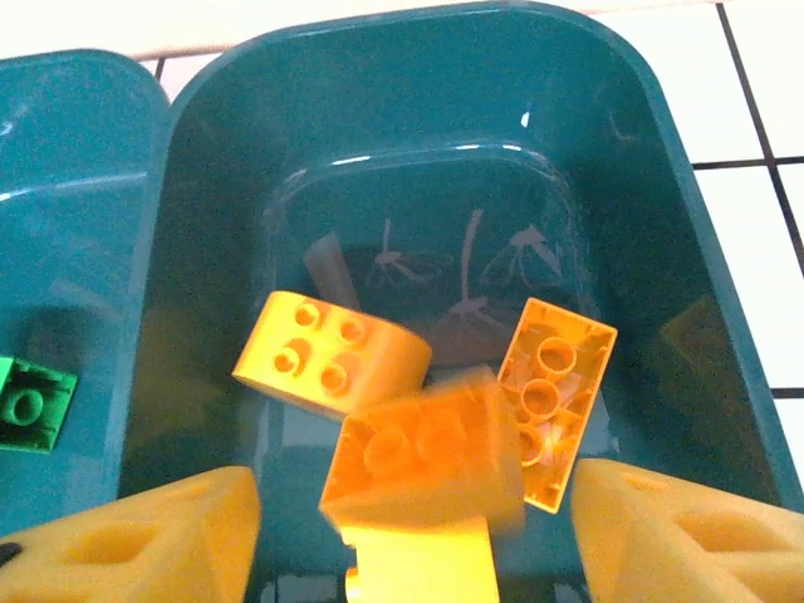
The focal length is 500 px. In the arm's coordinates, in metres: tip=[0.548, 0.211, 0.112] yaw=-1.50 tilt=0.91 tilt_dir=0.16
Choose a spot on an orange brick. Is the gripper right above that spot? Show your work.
Orange brick: pixel (427, 471)
Where the gripper would land: (427, 501)
Error right in the picture ≈ 0.000 m
Error up in the picture ≈ 0.007 m
Picture right, in the arm's axes = (cos(yaw), sin(yaw)) = (cos(-1.50), sin(-1.50)) = (0.071, -0.997)
Picture up, in the arm's axes = (-sin(yaw), cos(yaw)) = (0.997, 0.071)
Move = error right × picture right + error up × picture up = 0.000 × (0.071, -0.997) + 0.007 × (0.997, 0.071) = (0.007, 0.000) m
New position = tip + move = (0.548, 0.211) + (0.007, 0.000) = (0.555, 0.211) m
Distance to move = √(0.007² + 0.000²) = 0.007 m
Lined up (within 0.02 m)? 0.007 < 0.02, so yes
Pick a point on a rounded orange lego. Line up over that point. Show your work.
Rounded orange lego: pixel (329, 356)
Where the gripper would land: (427, 501)
Error right in the picture ≈ -0.030 m
Error up in the picture ≈ 0.044 m
Picture right, in the arm's axes = (cos(yaw), sin(yaw)) = (cos(-1.50), sin(-1.50)) = (0.071, -0.997)
Picture up, in the arm's axes = (-sin(yaw), cos(yaw)) = (0.997, 0.071)
Move = error right × picture right + error up × picture up = -0.030 × (0.071, -0.997) + 0.044 × (0.997, 0.071) = (0.042, 0.033) m
New position = tip + move = (0.548, 0.211) + (0.042, 0.033) = (0.590, 0.244) m
Distance to move = √(0.042² + 0.033²) = 0.053 m
Lined up before the move (within 0.02 m)? 0.053 ≥ 0.02, so no
